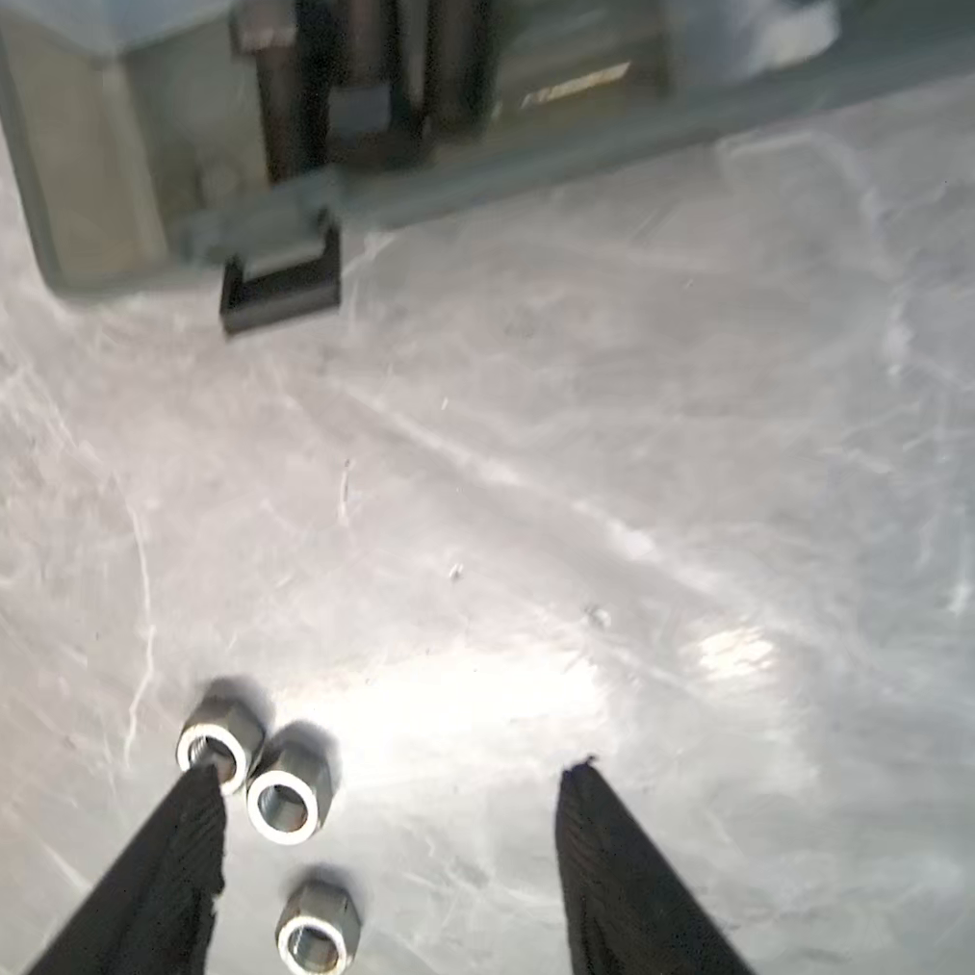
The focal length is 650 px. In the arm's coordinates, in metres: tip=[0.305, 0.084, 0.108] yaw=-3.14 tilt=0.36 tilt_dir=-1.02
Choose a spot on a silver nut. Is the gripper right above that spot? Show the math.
Silver nut: pixel (317, 931)
Spot straight below the gripper: (461, 566)
Offset right in the picture: about -0.043 m
Offset up in the picture: about -0.118 m
Picture right, in the arm's axes = (cos(yaw), sin(yaw)) = (cos(-3.14), sin(-3.14)) = (-1.000, -0.002)
Picture up, in the arm's axes = (-sin(yaw), cos(yaw)) = (0.002, -1.000)
Move = offset right * picture right + offset up * picture up = -0.043 * (-1.000, -0.002) + (-0.118) * (0.002, -1.000) = (0.043, 0.118) m
Target = tip + move = (0.305, 0.084) + (0.043, 0.118) = (0.348, 0.202) m
Distance to move = sqrt(0.043^2 + 0.118^2) = 0.126 m
Lined up (within 0.02 m)? 0.126 >= 0.02, so no
